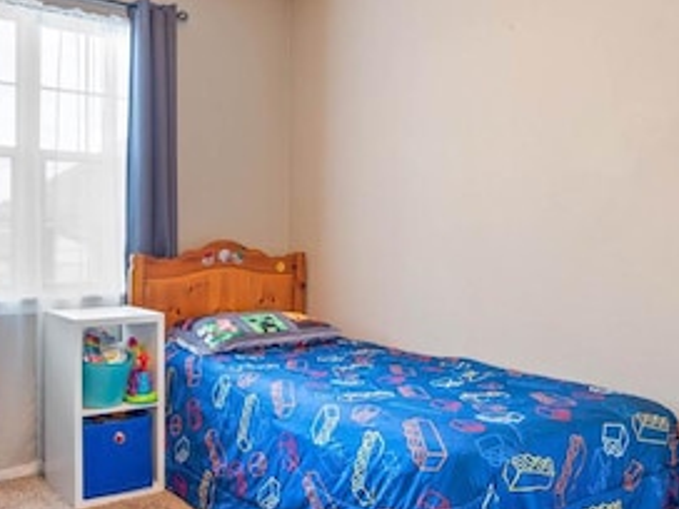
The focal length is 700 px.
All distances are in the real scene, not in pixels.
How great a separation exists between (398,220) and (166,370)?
4.52ft

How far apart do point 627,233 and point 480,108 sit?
2.76 feet

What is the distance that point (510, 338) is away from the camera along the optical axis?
3200 mm

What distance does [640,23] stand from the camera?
282 cm

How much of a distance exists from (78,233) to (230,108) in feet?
3.81

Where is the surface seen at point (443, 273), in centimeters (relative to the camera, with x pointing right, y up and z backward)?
(44, -9, -344)

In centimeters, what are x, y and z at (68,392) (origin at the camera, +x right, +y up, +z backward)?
(-115, -59, -278)

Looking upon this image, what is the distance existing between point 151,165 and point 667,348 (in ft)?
7.55

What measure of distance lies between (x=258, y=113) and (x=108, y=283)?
53.3 inches

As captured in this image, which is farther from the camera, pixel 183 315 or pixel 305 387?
pixel 183 315

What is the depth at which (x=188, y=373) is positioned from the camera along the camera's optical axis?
9.91 ft

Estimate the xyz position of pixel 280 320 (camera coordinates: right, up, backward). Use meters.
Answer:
(-0.32, -0.33, -3.49)

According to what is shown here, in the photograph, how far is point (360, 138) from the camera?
382 cm

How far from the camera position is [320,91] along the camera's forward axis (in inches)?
159

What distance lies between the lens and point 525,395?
2601 mm

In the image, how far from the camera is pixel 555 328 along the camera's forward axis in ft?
10.0

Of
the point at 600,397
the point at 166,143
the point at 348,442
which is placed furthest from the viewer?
the point at 166,143

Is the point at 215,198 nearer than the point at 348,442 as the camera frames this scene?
No

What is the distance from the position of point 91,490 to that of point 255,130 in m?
2.17

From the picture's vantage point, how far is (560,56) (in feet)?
9.97

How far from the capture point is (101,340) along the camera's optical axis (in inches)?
118

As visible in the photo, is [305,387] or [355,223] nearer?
[305,387]

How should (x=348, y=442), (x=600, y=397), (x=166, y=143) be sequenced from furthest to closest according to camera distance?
1. (x=166, y=143)
2. (x=600, y=397)
3. (x=348, y=442)
